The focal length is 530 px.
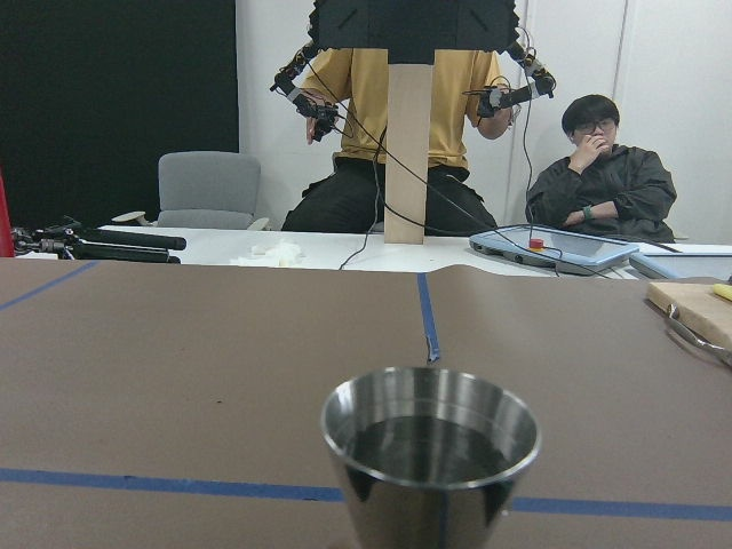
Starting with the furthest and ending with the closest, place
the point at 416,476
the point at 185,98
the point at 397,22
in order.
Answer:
1. the point at 185,98
2. the point at 397,22
3. the point at 416,476

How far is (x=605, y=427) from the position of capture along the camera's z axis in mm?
327

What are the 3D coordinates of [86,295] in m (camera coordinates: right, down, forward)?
(-0.285, 0.018, 0.541)

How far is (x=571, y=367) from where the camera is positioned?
406mm

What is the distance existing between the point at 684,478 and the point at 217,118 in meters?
2.286

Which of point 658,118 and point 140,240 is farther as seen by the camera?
point 658,118

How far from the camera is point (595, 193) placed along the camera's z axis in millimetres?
2023

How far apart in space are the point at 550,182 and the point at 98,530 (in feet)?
6.837

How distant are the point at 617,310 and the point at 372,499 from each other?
1.606 feet

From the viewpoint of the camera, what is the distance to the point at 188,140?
228.5 cm

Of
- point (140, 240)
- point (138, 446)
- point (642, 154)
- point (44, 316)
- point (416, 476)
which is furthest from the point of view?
point (642, 154)

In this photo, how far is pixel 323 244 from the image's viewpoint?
1.222 metres

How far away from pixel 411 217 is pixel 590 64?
161.1 centimetres

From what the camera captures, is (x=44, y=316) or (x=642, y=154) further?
(x=642, y=154)

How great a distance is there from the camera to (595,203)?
202.0 centimetres

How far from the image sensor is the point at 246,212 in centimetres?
224.8

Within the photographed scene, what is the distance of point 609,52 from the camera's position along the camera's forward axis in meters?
2.307

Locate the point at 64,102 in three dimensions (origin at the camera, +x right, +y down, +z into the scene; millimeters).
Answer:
(-1269, -736, 2227)

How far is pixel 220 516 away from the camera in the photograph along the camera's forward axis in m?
0.249

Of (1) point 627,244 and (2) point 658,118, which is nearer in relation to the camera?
(1) point 627,244

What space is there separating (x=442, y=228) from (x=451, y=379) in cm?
135.9

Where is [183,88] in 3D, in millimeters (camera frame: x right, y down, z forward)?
(-769, -794, 2234)
